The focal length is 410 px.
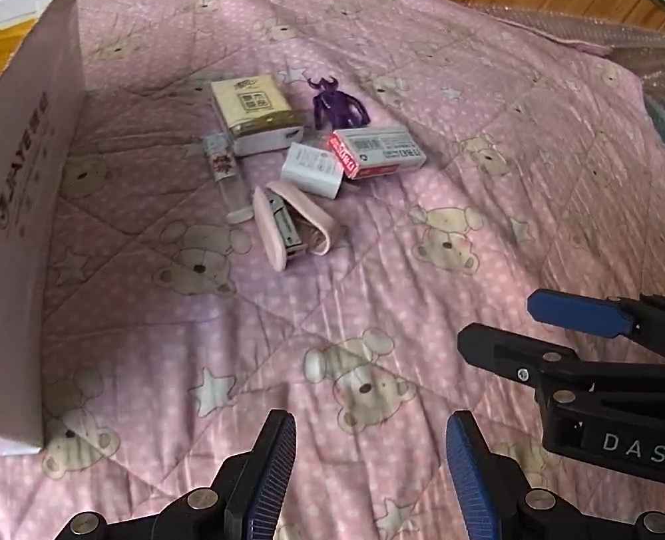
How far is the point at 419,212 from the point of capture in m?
0.311

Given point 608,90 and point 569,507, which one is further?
point 608,90

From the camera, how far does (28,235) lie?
192mm

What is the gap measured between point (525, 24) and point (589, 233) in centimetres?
48.7

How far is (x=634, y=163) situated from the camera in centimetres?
46.8

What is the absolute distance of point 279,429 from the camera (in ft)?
0.344

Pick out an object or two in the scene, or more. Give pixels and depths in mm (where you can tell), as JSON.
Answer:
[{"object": "purple beetle toy", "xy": [335, 103], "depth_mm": 334}, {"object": "tissue pack", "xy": [253, 106], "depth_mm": 293}, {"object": "pink stapler", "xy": [281, 229], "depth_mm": 254}, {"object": "clear tube", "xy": [224, 173]}, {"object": "small white box", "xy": [314, 169], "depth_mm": 281}, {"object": "red-and-white box", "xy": [379, 153], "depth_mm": 285}]

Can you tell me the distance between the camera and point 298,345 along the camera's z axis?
235 mm

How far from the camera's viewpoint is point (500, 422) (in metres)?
0.236

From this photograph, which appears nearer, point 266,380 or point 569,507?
point 569,507

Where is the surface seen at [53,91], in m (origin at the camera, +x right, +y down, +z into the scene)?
(-0.192, -0.128, 0.215)

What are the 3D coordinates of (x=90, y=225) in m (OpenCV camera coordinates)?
(-0.164, -0.034, 0.245)

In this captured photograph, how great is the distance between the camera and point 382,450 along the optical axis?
0.214 metres

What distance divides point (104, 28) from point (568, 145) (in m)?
0.568

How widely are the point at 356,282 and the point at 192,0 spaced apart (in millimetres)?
429

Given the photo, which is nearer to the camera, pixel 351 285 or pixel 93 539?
pixel 93 539

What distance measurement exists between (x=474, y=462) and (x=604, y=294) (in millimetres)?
310

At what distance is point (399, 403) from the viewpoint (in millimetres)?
230
